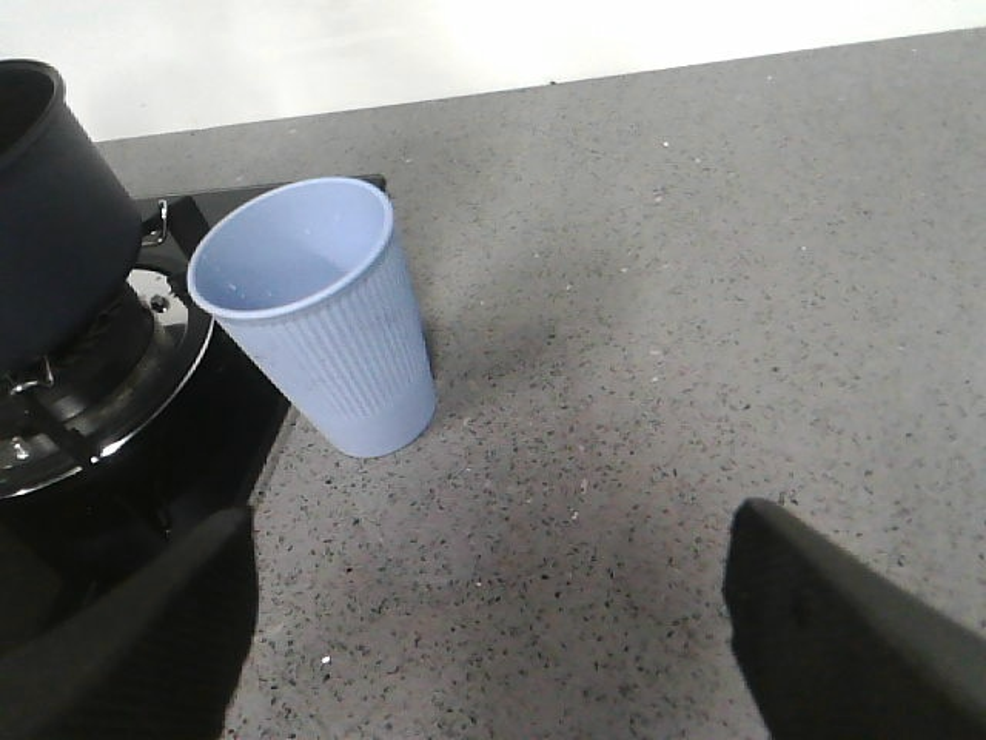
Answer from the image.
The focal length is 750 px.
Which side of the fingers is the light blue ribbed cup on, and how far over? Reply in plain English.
Laterally, the light blue ribbed cup lies away from the gripper tips by 0.085 metres left.
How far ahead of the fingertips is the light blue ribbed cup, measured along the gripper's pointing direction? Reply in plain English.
Projected onto the approach axis, the distance from the fingertips to the light blue ribbed cup comes to 0.231 metres.
